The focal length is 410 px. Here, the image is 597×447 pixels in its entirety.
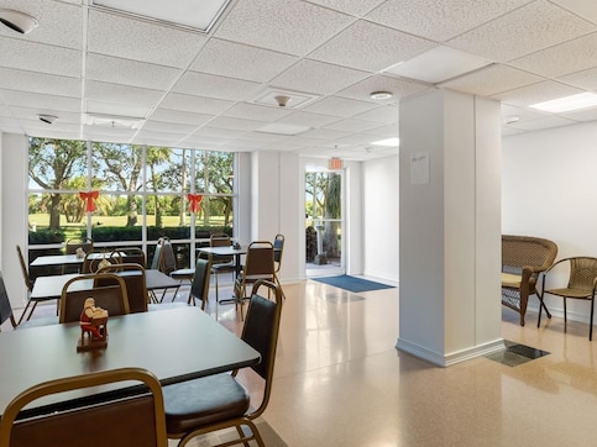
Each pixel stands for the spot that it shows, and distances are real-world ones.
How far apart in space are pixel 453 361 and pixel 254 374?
5.79 ft

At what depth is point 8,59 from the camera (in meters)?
3.01

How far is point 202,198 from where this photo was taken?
25.5 ft

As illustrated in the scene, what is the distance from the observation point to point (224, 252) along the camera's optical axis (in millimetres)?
5955

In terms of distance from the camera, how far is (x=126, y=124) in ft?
17.0

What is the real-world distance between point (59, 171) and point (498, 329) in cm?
668

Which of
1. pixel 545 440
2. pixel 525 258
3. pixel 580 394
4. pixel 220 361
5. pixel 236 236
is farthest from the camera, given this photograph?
pixel 236 236

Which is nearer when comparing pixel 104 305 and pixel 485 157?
pixel 104 305

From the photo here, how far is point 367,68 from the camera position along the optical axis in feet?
10.2

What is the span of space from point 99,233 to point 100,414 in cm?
650

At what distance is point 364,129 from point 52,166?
496 cm

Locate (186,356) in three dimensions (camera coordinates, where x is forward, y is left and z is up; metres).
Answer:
(1.75, 0.47, -0.56)

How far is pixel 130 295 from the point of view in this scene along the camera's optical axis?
10.5 ft

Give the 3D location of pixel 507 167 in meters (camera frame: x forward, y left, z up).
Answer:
(5.79, -3.04, 0.82)

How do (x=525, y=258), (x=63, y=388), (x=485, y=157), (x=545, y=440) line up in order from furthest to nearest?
(x=525, y=258) > (x=485, y=157) > (x=545, y=440) > (x=63, y=388)

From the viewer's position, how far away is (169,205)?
7.52 m

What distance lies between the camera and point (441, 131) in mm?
3573

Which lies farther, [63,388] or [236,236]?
[236,236]

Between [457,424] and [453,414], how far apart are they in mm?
129

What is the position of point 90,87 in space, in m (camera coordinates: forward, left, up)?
(3.63, 1.81, 1.20)

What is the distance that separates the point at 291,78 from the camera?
11.0 feet

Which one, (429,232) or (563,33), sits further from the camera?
(429,232)

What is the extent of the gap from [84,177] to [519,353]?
6.69 m
